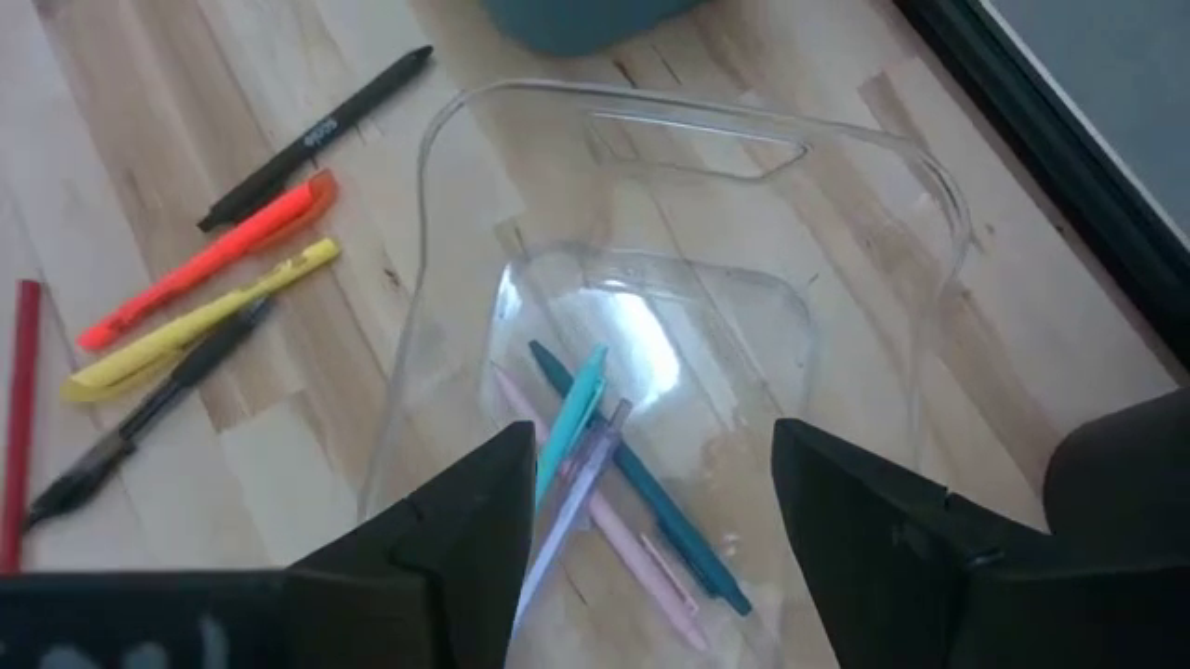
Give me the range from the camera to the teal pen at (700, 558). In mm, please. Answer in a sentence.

The teal pen at (700, 558) sits about 253 mm away.

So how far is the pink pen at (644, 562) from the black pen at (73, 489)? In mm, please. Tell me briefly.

Around 250 mm.

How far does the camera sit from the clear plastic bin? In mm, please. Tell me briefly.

About 289 mm from the camera.

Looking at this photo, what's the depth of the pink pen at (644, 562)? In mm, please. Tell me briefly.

Roughly 257 mm.

